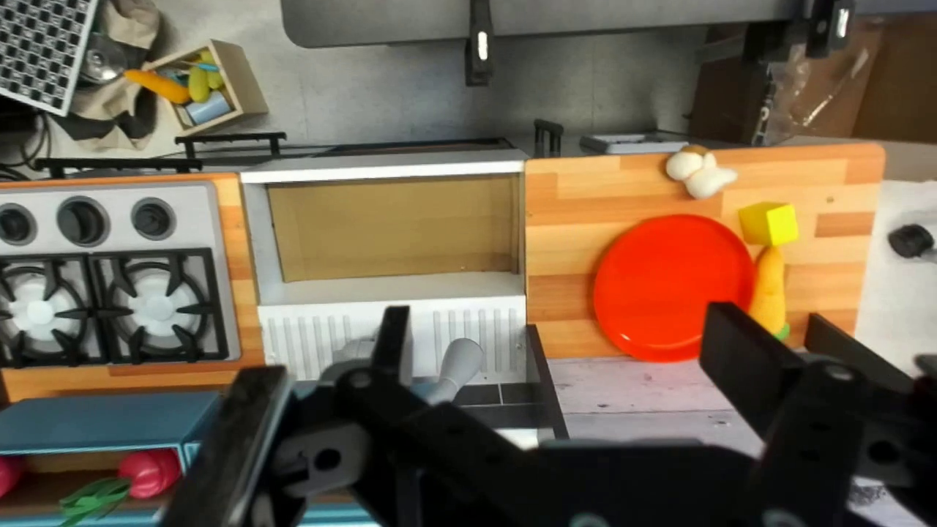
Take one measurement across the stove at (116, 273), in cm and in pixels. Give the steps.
True size ≈ 21.5 cm
Endpoints: (114, 186), (120, 363)
Apparent size = √((120 - 114)² + (363 - 186)²) = 177 px
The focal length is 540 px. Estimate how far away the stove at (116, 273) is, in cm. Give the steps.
Depth = focal length × true size / apparent size = 540 × 21.5 / 177 = 65.6 cm
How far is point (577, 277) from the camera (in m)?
0.632
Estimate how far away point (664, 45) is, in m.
1.099
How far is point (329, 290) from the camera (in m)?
0.697
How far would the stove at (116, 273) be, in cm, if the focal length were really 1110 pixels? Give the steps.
Depth = focal length × true size / apparent size = 1110 × 21.5 / 177 = 134.8 cm
